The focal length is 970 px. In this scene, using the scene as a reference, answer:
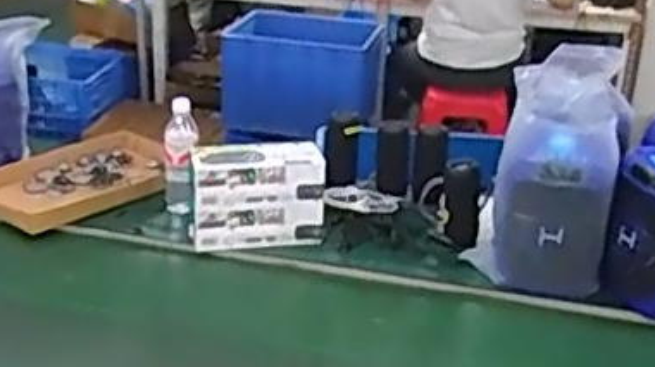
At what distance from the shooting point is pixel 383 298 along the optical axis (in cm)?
170.9

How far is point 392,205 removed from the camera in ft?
6.55

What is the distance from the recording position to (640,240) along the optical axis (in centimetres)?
163.3

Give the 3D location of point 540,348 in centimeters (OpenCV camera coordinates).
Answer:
(36.2, 28.2, 166.4)

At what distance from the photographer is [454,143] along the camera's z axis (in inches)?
87.99

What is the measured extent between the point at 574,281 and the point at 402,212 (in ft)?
1.31

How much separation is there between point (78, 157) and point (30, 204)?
0.15 metres

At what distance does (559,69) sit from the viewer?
1.74m

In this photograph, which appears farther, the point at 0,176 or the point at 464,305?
the point at 0,176

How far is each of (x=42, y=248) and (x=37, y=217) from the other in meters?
0.10

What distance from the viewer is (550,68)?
1733 millimetres

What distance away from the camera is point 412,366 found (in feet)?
5.21

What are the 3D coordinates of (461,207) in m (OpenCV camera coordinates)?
(0.255, 0.046, 1.860)

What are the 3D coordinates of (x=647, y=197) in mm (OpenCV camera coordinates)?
(528, 23, 1618)

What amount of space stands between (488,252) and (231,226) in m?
0.48

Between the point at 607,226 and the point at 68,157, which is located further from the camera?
the point at 68,157

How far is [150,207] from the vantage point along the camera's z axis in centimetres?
195.2

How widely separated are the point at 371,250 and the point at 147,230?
440 mm

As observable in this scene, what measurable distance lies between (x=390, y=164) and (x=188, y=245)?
469 millimetres

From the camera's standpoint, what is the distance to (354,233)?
1.87 metres

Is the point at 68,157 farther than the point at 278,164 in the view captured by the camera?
Yes
